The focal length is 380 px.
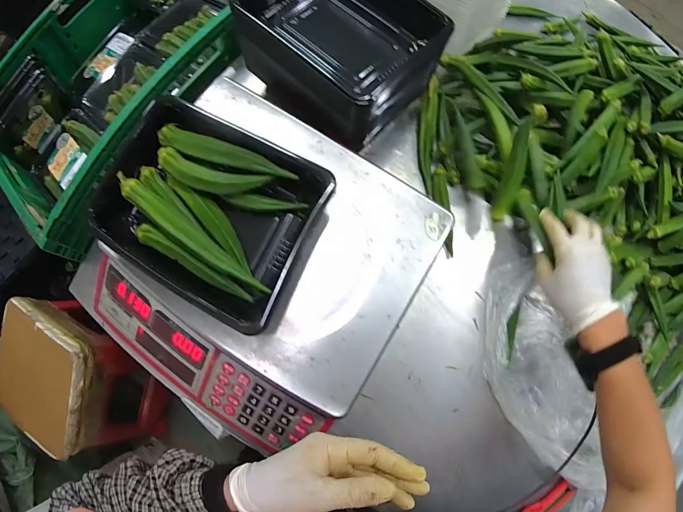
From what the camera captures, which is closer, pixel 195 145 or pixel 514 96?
pixel 195 145

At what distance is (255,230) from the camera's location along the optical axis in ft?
1.12

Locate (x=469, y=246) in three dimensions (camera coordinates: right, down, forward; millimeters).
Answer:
(160, -11, 456)

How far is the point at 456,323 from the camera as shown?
0.44 m

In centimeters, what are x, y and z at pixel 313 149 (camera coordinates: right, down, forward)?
(-2.9, -10.0, 35.3)

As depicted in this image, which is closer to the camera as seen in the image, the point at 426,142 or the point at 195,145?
the point at 195,145

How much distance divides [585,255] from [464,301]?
0.16 meters

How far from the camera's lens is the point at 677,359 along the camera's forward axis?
1.353 feet

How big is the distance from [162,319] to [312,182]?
0.686ft

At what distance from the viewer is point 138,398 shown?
3.109 feet

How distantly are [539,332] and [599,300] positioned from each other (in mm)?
128

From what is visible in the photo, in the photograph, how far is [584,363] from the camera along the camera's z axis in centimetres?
32.1

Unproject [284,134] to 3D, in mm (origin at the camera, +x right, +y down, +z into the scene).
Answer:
(-58, -115, 352)

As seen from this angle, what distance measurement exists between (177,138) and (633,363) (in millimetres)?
476

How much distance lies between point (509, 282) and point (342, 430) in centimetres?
27.2

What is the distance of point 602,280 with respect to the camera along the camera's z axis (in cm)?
32.6

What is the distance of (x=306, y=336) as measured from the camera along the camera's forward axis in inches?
12.67

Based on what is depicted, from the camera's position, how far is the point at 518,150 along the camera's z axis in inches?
15.11

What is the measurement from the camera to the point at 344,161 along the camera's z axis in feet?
1.16

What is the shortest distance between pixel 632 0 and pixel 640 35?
2.01 m
